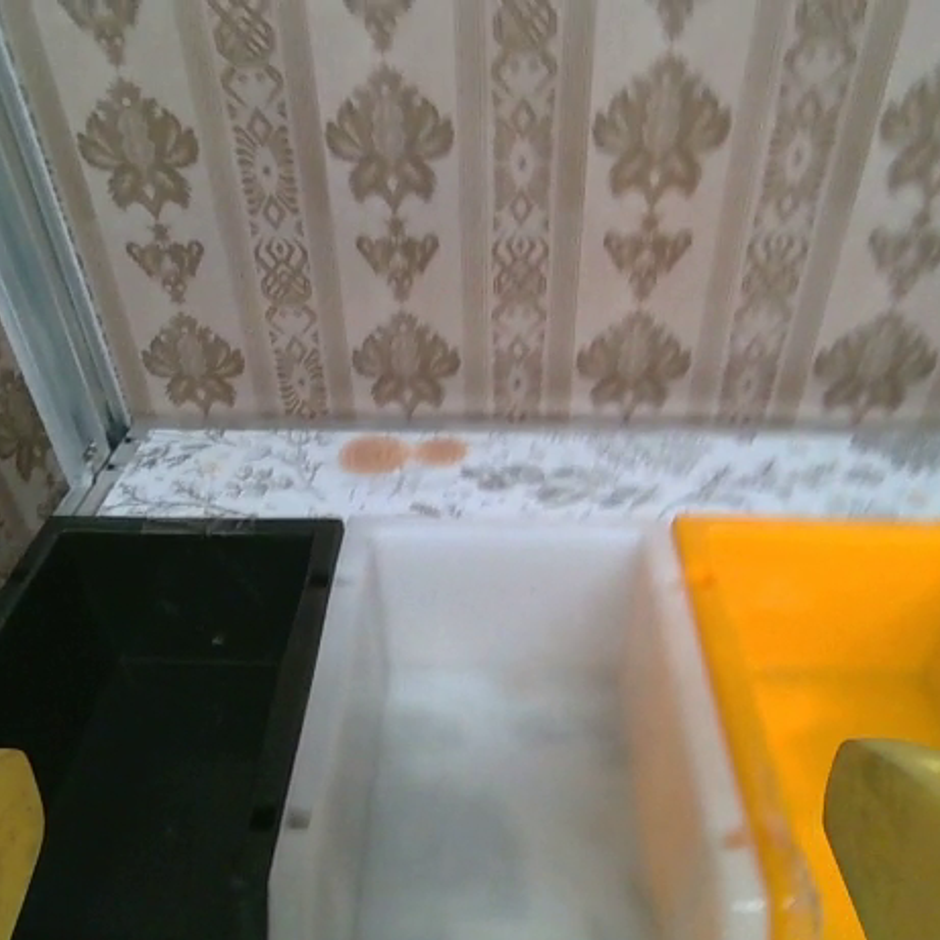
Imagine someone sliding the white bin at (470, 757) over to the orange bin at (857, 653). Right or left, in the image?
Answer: right
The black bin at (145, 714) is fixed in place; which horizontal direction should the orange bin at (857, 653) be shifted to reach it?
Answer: left
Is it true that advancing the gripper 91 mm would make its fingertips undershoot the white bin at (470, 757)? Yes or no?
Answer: Yes
